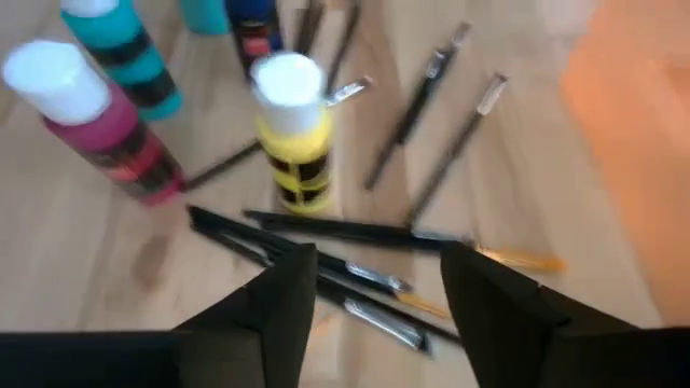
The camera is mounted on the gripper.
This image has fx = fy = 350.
### Express, in the camera's frame, the shift needed to bring the magenta bottle near (84, 107) to the location of the white cap near (49, 73): left/right, up/down, forward/back. Use centimeters. Count left and down and forward as positive.
0.5, -1.0, -1.1

### In this photo, is the gripper on the right or the left side of the small yellow paint bottle near (288, 77)?
right

### In this image, which way should the gripper move vertically to get closer to the small yellow paint bottle near (288, 77)? Answer up or down.
up

